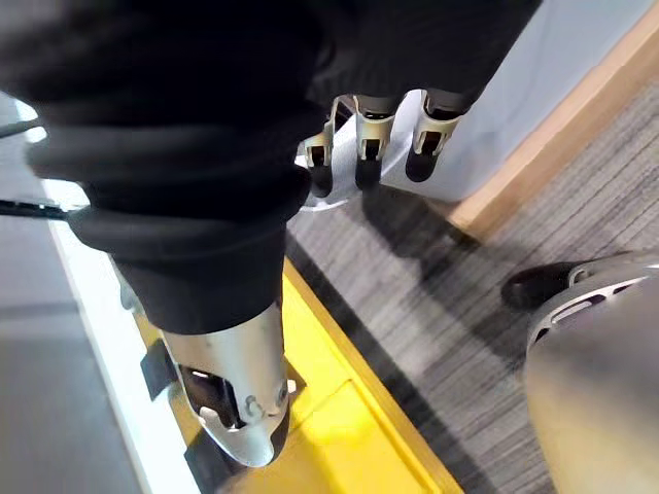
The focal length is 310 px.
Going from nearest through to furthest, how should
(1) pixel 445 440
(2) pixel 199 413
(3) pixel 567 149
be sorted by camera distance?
(2) pixel 199 413 → (3) pixel 567 149 → (1) pixel 445 440

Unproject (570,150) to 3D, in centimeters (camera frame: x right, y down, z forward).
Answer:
(35.8, -15.2, 45.1)

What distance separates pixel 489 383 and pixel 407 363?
0.145m

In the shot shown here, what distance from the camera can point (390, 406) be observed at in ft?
1.475

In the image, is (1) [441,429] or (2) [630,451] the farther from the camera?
(1) [441,429]

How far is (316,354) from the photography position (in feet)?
1.574

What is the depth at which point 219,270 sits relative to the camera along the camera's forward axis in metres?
0.058

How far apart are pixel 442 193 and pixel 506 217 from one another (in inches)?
7.58

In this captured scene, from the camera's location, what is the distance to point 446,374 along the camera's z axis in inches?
22.96

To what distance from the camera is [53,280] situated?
3.466 ft

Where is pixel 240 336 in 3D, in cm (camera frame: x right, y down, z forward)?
(-1.9, 1.9, 7.4)

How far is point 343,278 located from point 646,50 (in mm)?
561

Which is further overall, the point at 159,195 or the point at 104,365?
the point at 104,365

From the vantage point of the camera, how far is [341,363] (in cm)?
46.1

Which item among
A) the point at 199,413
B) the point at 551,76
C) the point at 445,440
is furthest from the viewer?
the point at 445,440

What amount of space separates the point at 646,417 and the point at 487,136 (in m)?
0.287

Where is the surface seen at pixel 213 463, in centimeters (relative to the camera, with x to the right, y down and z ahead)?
(-18.1, 34.7, 52.2)

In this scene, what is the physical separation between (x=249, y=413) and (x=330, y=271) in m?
0.630

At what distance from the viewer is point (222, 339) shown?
7.2 centimetres

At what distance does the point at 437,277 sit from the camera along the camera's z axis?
0.600 metres

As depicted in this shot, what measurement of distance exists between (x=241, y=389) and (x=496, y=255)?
556 millimetres

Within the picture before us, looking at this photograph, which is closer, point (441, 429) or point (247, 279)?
point (247, 279)

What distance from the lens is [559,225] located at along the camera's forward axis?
0.498 metres
